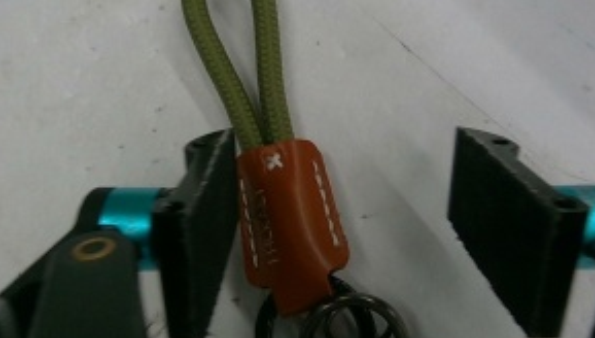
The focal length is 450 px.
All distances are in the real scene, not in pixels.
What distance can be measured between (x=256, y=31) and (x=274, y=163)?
4.3 centimetres

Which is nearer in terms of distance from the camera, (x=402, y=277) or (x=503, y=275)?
(x=503, y=275)

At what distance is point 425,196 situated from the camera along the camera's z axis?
11.6 cm

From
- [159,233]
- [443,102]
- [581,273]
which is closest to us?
[159,233]

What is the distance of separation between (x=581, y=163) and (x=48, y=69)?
15.6cm

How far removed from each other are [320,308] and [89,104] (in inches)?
3.54

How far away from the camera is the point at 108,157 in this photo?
5.02 inches

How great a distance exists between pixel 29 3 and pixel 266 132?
0.315 feet

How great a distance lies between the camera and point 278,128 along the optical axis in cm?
11.9

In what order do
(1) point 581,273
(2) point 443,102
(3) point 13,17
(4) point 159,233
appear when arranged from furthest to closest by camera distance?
(3) point 13,17 > (2) point 443,102 > (1) point 581,273 > (4) point 159,233

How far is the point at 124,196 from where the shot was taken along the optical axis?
0.079 m

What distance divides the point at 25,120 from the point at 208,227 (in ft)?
0.300

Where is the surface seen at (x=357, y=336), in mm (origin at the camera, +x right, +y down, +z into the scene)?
(14, 40, 108)

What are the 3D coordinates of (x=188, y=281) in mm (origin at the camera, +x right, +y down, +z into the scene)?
(-16, 17, 68)

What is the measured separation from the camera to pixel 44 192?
0.415ft

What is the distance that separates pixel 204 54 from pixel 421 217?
0.243 feet

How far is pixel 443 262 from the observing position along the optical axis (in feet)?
0.364

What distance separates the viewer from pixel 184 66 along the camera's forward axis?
5.26 inches

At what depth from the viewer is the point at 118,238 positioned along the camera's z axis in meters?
0.066

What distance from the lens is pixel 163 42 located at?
137 millimetres

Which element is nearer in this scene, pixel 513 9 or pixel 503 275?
pixel 503 275

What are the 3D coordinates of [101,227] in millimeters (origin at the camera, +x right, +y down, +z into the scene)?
(-32, 10, 74)
